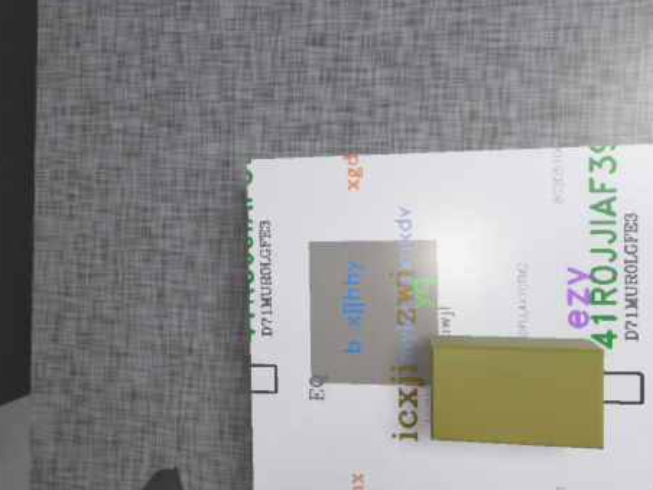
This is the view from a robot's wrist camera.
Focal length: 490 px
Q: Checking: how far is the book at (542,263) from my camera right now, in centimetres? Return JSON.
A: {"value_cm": 18.8}
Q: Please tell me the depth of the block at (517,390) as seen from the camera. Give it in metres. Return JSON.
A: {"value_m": 0.172}
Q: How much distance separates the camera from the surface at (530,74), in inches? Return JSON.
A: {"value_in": 8.6}
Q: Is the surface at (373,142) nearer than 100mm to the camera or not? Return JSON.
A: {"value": false}
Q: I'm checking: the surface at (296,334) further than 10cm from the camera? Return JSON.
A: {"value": true}
